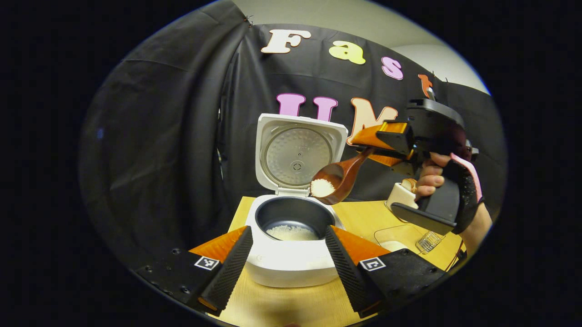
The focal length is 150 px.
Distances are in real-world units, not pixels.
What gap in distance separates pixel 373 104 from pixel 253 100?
62.4 cm

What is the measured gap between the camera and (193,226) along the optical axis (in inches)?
21.02

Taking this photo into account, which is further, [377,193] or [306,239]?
[377,193]

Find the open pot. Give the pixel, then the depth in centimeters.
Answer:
(293,218), 43.3 centimeters

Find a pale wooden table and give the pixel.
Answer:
(363, 213)

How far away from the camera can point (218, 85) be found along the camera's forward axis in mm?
502

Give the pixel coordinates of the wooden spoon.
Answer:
[342, 177]

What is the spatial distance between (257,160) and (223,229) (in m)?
0.632

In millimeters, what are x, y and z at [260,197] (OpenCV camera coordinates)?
(-83, 96, 387)

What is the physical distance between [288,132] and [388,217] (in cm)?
64.0

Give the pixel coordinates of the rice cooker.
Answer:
[291, 261]

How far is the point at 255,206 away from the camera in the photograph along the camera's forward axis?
1.105ft

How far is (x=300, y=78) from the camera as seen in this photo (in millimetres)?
604

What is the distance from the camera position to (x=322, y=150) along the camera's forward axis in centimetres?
35.6

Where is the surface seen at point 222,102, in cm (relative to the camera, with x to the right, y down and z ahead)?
(-32.5, -34.3, 57.1)

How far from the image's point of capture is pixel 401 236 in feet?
1.270

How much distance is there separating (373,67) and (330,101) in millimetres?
414

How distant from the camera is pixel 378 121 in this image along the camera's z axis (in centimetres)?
65.3

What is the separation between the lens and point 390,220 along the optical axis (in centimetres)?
52.4

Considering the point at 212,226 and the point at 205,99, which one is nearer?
the point at 205,99

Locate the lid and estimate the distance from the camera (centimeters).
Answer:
(298, 152), 35.9 centimeters

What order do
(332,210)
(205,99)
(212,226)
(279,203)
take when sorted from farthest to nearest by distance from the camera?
(212,226)
(205,99)
(279,203)
(332,210)
